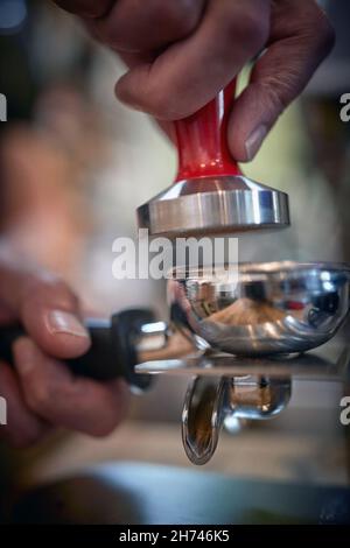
Which one's further back, the spot at column 312, row 217 or the red tamper handle located at column 207, row 140? Reply in plain English.
Farther: the spot at column 312, row 217
Find the real distance, not the image one, between the red tamper handle located at column 207, row 140 and the polished metal tamper located at column 211, row 183. Roughly is fine. Reply in plain English.
It comes to 2 cm.
depth from camera for the polished metal tamper located at column 211, row 183
Roughly is fine. Reply in plain English.
Depth: 33 cm.
dist the spot at column 228, row 286 to the spot at column 162, row 84? Roughly is fine. Reply in plain English.
They're about 8 cm apart.
